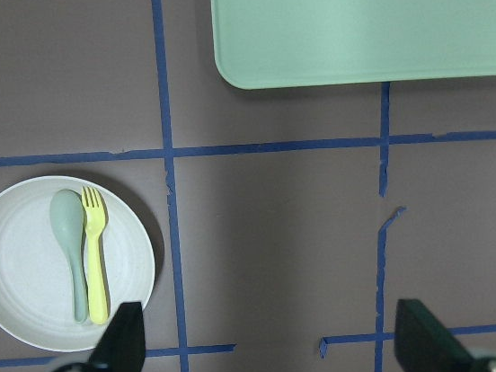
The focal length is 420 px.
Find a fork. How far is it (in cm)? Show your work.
Location: (97, 266)
Endpoints: (92, 187), (101, 325)
Size in the image = √((101 − 92)² + (325 − 187)²) = 138 px
Physical size ≈ 16.0 cm
Depth = focal length × physical size / size in the image = 420 × 16.0 / 138 = 48.7 cm
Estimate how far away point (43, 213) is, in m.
0.468
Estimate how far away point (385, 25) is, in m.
0.440
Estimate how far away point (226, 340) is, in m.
0.509
